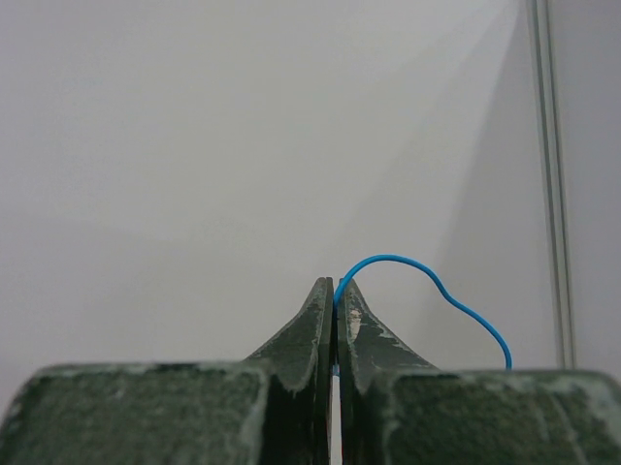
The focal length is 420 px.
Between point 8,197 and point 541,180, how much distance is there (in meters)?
0.849

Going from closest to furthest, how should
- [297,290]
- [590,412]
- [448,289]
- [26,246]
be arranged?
[590,412], [26,246], [297,290], [448,289]

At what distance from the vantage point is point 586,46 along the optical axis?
2.245 ft

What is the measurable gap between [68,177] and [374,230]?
1.346ft

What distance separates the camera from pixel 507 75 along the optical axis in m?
0.728

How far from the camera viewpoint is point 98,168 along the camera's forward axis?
499mm

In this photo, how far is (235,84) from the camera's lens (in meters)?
0.546

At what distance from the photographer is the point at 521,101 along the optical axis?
749mm

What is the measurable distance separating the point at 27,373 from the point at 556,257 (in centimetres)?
90.3

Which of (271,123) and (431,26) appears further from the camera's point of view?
(431,26)

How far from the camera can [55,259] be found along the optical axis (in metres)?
0.494

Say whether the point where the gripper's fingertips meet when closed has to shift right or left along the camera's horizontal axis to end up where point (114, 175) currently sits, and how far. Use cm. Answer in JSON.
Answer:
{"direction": "left", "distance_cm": 23.8}

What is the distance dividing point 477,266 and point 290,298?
1.211 ft

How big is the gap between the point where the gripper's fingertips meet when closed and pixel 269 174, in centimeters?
44.5

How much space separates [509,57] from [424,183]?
0.954ft

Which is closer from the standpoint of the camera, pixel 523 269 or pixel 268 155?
pixel 268 155

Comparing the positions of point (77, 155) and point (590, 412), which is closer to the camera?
point (590, 412)

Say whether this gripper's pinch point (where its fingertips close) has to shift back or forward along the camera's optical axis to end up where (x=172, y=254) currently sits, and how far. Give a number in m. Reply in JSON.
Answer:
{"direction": "forward", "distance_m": 0.393}

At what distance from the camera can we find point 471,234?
738mm

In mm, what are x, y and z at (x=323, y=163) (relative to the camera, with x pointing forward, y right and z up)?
(608, 20, 100)

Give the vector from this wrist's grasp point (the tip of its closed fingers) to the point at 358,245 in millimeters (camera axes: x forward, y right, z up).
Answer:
(498, 66, -1)

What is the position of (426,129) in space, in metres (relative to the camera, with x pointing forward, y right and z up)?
(0.671, 0.190, 0.168)

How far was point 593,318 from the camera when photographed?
81.9 centimetres

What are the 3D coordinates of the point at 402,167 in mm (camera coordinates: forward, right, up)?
(662, 147, 105)

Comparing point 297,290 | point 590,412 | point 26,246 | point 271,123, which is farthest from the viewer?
point 297,290

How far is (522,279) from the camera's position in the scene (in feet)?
2.658

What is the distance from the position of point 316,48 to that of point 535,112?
18.06 inches
